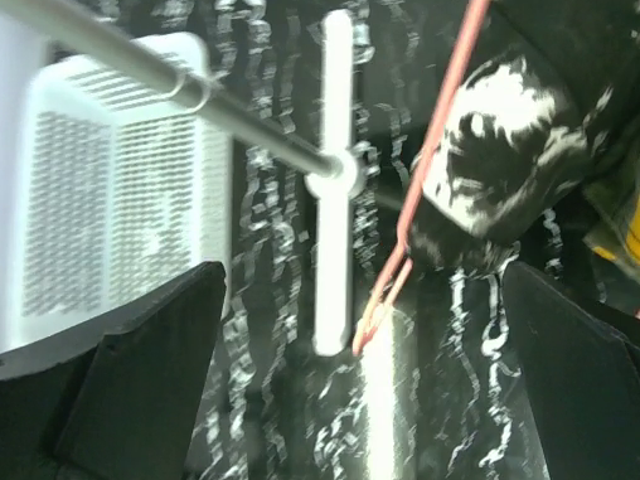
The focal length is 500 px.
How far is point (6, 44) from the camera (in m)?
0.787
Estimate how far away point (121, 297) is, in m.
0.633
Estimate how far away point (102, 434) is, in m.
0.081
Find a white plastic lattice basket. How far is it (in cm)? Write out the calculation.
Position in the image: (124, 205)
Opposite edges: (18, 198), (228, 216)
Apparent span = sqrt((228 - 18)^2 + (216 - 198)^2) = 211 px
Physical span ≈ 24.8 cm
Depth = focal length * physical span / apparent span = 500 * 24.8 / 211 = 58.8 cm
